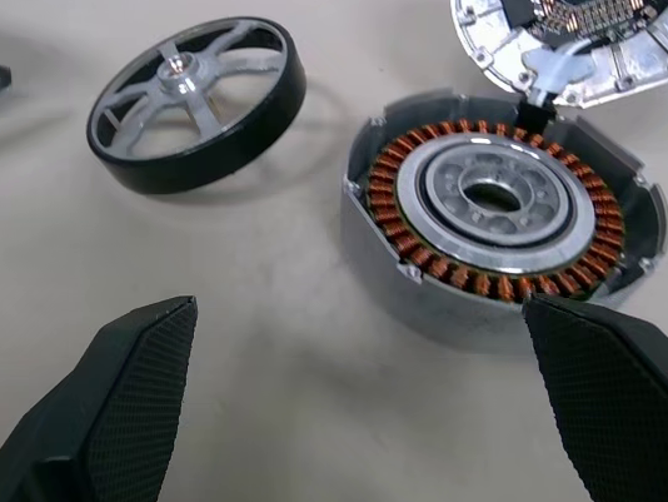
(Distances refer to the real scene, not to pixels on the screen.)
Input: Distance of point (398, 204) relative to point (234, 40)? No need to be exact.
Output: 4 inches
Input: Is distance camera to point (234, 40) smaller than 20 inches? Answer yes or no.
Output: yes
Input: I need to know if point (574, 135) is closer than 10 inches to the camera. Answer yes or no.
Output: yes
Input: Figure out whether point (557, 403) or point (141, 460) is nearer the camera.
Output: point (141, 460)
Input: Find the depth of point (398, 204). No need to be exact.
Output: 6 inches
Input: camera to point (151, 403) distance pls
No need to be exact.
Output: 3 inches
Input: Point (133, 115) is how far from the camera? No need to be exact.
Output: 7 inches
